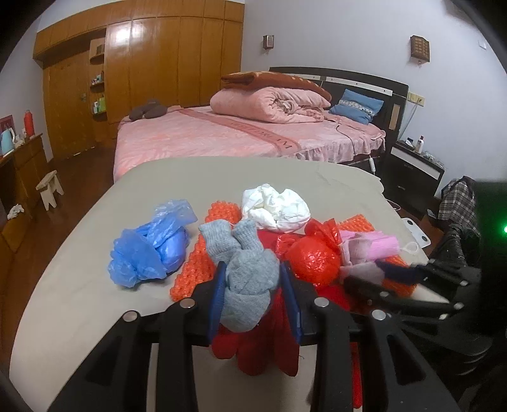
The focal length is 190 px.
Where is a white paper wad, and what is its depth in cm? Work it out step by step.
Location: (275, 211)
Opposite edges: (242, 202), (310, 215)
Size in the image = √((310 − 242)² + (215 − 202)²) = 69 px
Physical size ≈ 7.3 cm
Distance = focal length × physical size ÷ size in the image = 190 × 7.3 ÷ 69 = 20.1 cm
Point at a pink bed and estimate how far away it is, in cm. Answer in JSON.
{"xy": [237, 136], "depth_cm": 79.9}
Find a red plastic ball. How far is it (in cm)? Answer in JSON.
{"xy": [312, 263], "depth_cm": 15.1}
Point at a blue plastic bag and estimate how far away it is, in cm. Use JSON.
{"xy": [149, 247], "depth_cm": 14.2}
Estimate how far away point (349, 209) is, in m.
0.291
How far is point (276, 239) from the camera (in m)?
0.191
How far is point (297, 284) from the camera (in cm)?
9.5
